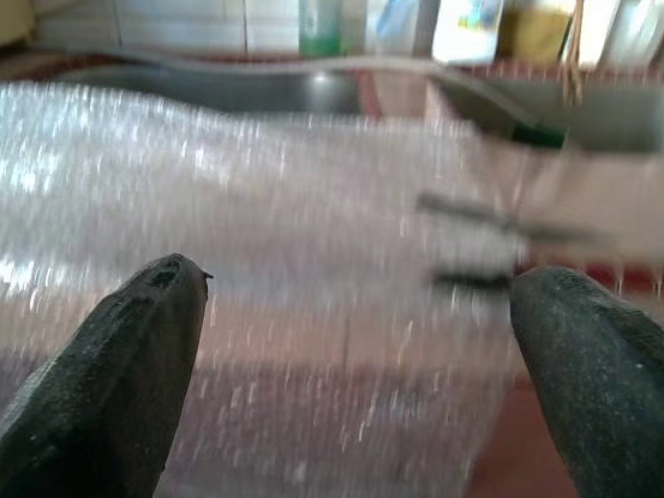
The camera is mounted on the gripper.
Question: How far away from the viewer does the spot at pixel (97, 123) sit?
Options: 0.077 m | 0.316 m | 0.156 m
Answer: 0.316 m

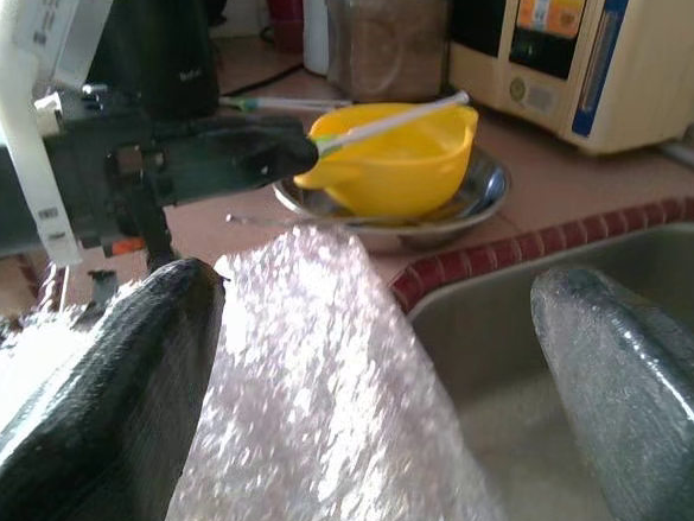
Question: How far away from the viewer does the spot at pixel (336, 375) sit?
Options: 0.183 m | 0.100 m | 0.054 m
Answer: 0.183 m

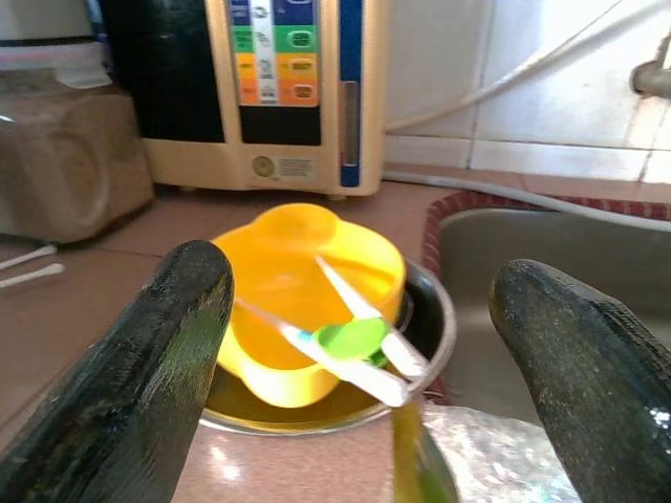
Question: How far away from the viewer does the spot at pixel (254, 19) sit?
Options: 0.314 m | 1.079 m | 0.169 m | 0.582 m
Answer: 0.314 m

